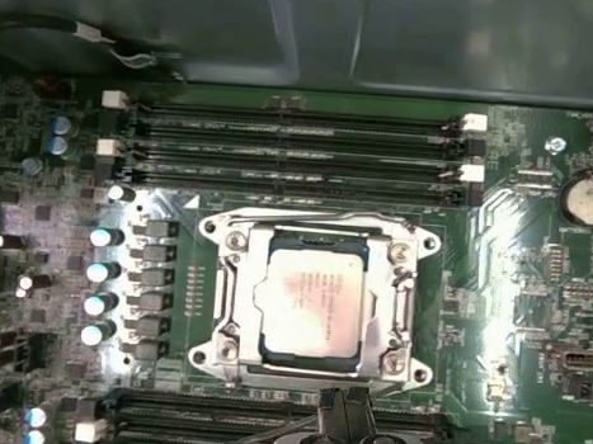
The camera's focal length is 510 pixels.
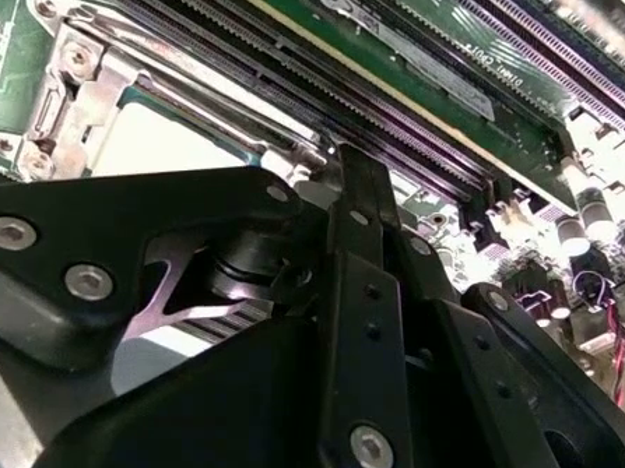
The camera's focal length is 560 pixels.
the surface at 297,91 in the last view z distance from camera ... 144 millimetres
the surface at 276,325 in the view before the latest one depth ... 212 millimetres
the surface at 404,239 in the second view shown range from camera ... 127 millimetres
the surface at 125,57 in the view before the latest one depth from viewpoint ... 201 millimetres
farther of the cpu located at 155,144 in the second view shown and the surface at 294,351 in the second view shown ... The cpu located at 155,144 in the second view shown
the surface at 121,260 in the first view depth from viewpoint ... 223 millimetres
